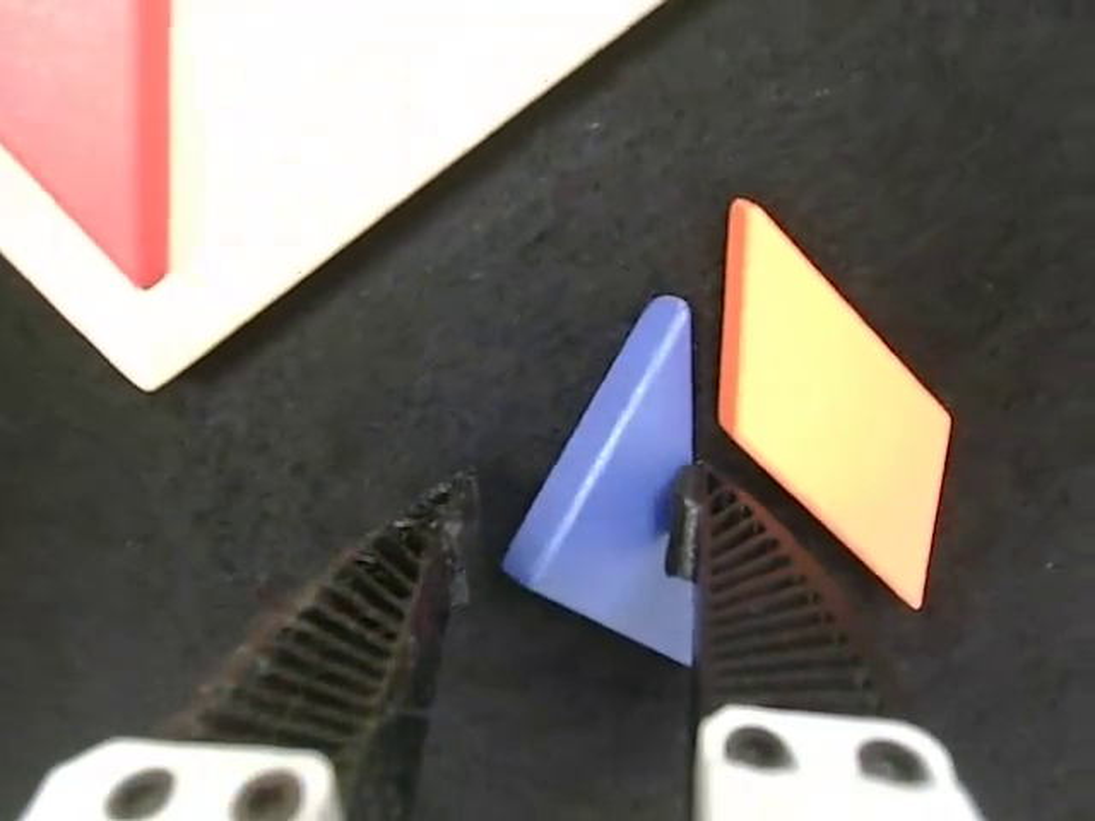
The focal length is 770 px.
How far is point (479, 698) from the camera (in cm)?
14.0
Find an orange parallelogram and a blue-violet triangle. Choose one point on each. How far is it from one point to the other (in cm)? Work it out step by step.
Orange parallelogram: at (832, 402), depth ≈ 11.8 cm
Blue-violet triangle: at (618, 488), depth ≈ 12.0 cm
Difference in the image plane ≈ 3.5 cm
Depth difference = 12.0 - 11.8 = 0.2 cm
Straight-line distance = √(difference in the image plane² + depth difference²) = √(3.5² + 0.2²) = 3.5 cm
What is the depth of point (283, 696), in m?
0.085
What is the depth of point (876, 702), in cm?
8.3
